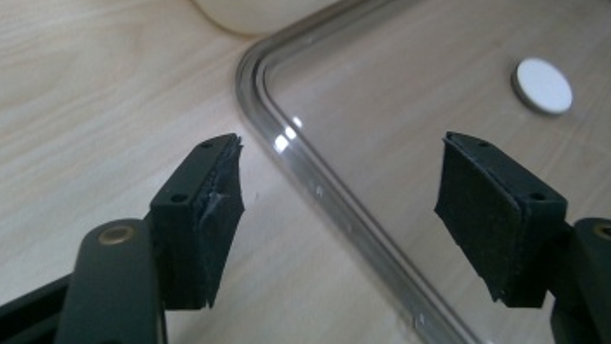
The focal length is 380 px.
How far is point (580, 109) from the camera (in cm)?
22.0
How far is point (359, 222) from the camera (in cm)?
15.4
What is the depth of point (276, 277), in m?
0.14
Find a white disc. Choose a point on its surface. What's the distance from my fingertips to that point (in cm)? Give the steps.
Where the fingertips would meet: pixel (336, 161), depth ≈ 11.4 cm
White disc: pixel (542, 85), depth ≈ 21.1 cm
Ahead = object depth - fingertip depth = 21.1 - 11.4 = 9.7 cm
Right of the fingertips ≈ 12.5 cm
Down from the fingertips ≈ -3.6 cm
Distance = sqrt(ahead^2 + right^2 + down^2) = sqrt(9.7^2 + 12.5^2 + (-3.6)^2) = 16.2 cm
